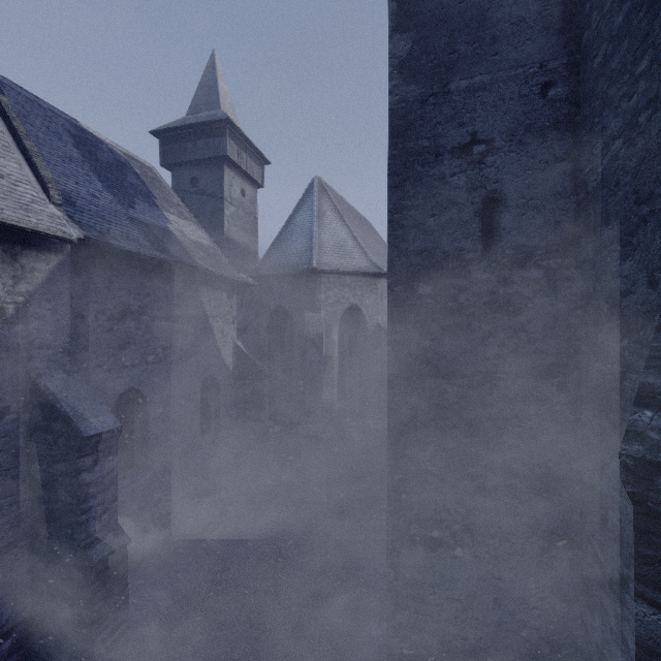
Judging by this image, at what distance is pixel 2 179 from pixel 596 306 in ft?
28.6

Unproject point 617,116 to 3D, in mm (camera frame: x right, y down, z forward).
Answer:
(2937, -2196, 3387)

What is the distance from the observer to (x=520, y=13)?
450 cm

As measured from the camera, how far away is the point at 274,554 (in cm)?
768

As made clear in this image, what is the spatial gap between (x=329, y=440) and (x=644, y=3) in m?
11.3

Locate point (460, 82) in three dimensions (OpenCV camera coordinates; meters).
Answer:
(1.84, -3.53, 4.70)

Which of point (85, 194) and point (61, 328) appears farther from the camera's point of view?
point (85, 194)

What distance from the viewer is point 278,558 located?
765cm

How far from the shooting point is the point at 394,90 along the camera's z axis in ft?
16.3

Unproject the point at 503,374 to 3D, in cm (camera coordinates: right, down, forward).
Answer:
(233, 59, 445)

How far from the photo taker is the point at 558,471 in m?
4.25

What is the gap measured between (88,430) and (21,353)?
168 centimetres

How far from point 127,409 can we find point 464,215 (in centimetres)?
811

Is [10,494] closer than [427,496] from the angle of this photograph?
No

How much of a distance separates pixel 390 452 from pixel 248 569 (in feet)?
16.7

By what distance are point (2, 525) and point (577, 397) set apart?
8.42 meters

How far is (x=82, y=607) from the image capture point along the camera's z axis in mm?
5008

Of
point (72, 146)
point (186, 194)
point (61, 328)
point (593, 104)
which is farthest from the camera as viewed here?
point (186, 194)

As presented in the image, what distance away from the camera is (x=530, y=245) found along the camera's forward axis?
440cm

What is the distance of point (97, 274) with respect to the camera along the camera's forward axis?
269 inches

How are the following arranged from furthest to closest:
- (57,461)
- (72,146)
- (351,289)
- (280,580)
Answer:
1. (351,289)
2. (72,146)
3. (280,580)
4. (57,461)

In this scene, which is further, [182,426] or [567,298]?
[182,426]

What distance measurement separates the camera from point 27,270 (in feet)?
17.5
